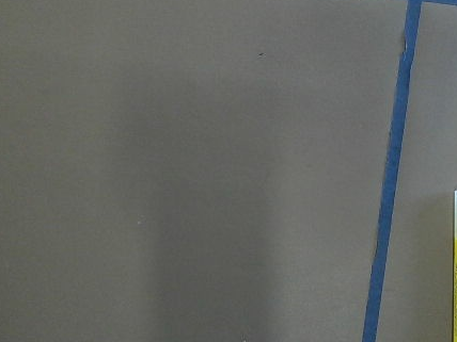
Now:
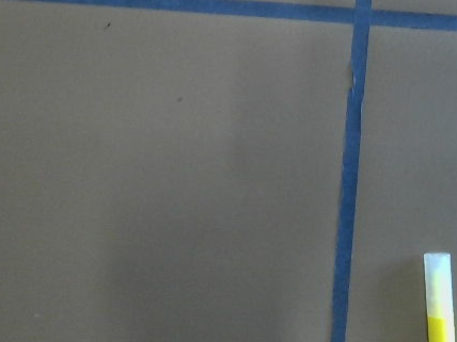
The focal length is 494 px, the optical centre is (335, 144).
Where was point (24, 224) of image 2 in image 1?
[129, 149]
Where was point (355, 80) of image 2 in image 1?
[406, 46]
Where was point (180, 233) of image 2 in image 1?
[257, 164]
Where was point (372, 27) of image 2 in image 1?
[423, 2]
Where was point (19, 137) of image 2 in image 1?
[127, 78]
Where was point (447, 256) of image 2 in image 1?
out of view
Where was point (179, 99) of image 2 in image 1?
[261, 54]
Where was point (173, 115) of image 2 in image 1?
[255, 67]
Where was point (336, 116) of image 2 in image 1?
[389, 76]
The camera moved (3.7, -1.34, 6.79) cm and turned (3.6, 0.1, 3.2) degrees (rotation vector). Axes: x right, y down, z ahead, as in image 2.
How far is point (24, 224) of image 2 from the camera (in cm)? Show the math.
In image 1: (129, 149)
Lens distortion: small
With the camera's turn undone = (129, 149) rotated by (-3.6, -0.1, -3.2) degrees = (129, 192)
Parallax in x = 129 − 24 = 105 px
Pixels from centre = 129 − 335 = -206 px
Depth = (focal length × move right − pixels from centre × move ahead) ÷ parallax = (494 × 3.7 − (-206) × 6.79) ÷ 105 = (1827.8 − (-1398.74)) ÷ 105 = 3226.54 ÷ 105 = 30.7 cm
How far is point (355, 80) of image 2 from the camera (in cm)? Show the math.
In image 1: (406, 46)
Lens distortion: small
With the camera's turn undone = (406, 46) rotated by (-3.6, -0.1, -3.2) degrees = (400, 74)
Parallax in x = 400 − 355 = 45 px
Pixels from centre = 400 − 335 = 65 px
Depth = (focal length × move right − pixels from centre × move ahead) ÷ parallax = (494 × 3.7 − 65 × 6.79) ÷ 45 = (1827.8 − 441.35) ÷ 45 = 1386.45 ÷ 45 = 30.8 cm
